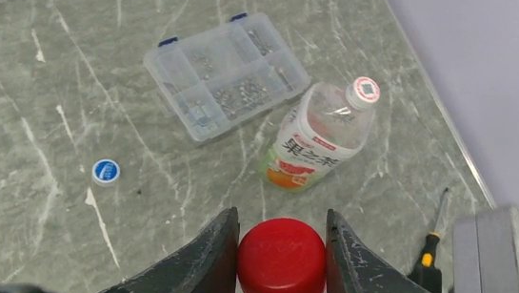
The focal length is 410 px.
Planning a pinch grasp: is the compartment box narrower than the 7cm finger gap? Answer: no
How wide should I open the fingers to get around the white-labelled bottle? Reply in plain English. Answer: The physical width of the white-labelled bottle comes out to 8.4cm.
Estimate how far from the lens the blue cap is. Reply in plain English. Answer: The z-distance from the camera to the blue cap is 48.5cm.
